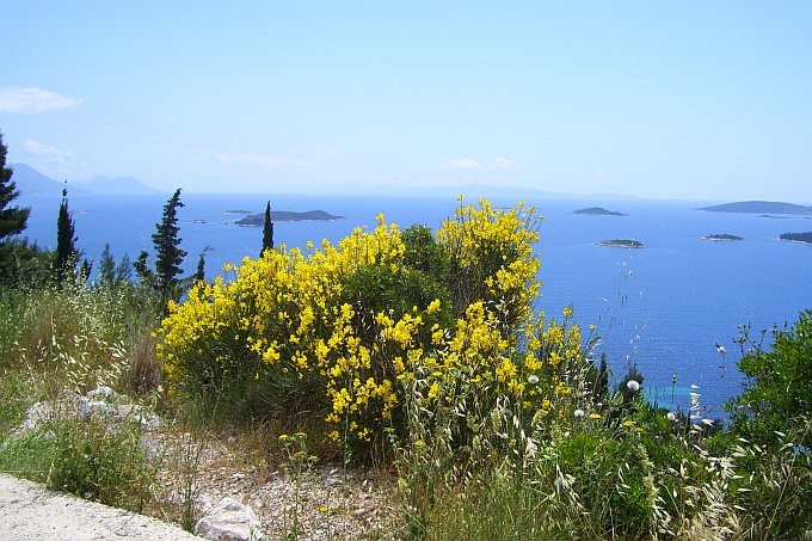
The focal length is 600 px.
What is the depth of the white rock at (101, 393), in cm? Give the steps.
Opposite edges: (87, 391), (117, 394)
True size: about 25.5 cm
Apparent size = sqrt((117 - 87)^2 + (394 - 391)^2) = 30 px
Distance from the camera = focal length * true size / apparent size = 600 * 25.5 / 30 = 510.0 cm
